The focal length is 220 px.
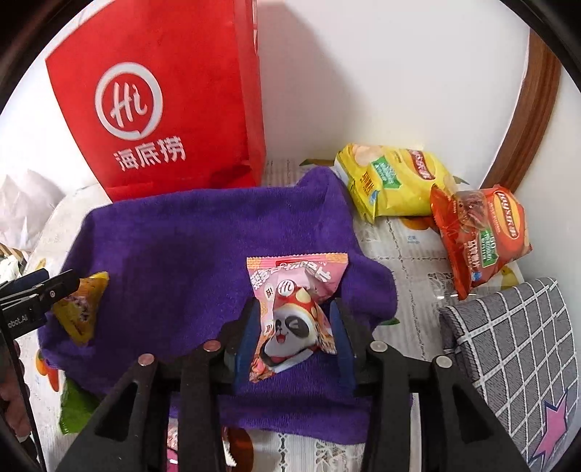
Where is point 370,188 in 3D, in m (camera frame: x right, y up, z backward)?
(0.079, 0.060, -0.217)

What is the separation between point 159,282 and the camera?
0.629ft

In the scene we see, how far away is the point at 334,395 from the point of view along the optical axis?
0.121 m

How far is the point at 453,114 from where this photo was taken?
24.9 cm

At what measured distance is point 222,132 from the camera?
0.580ft

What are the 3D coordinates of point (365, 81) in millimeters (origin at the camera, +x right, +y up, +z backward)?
(95, 222, -230)

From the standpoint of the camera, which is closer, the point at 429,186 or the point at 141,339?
the point at 141,339

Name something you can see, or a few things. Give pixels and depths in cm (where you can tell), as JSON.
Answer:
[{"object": "yellow chips bag", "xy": [392, 182], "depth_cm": 21.6}, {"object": "orange chips bag", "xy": [483, 232], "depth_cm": 17.5}, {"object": "pink panda packet", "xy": [291, 320], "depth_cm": 12.6}, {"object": "grey checked cushion", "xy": [516, 345]}, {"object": "towel", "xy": [182, 254], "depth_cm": 21.0}, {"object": "yellow packet", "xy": [80, 309]}]

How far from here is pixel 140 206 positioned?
0.713 feet

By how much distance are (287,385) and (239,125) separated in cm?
21.3

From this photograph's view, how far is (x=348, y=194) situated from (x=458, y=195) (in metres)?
0.131

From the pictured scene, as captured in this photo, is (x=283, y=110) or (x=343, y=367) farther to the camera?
(x=283, y=110)

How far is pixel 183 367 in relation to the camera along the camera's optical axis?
2.41 inches

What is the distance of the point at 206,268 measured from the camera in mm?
202

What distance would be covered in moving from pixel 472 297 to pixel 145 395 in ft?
0.867

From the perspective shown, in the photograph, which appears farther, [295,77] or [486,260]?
[295,77]

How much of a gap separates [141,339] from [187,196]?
0.154 m

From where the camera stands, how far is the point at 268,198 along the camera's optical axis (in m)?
0.223
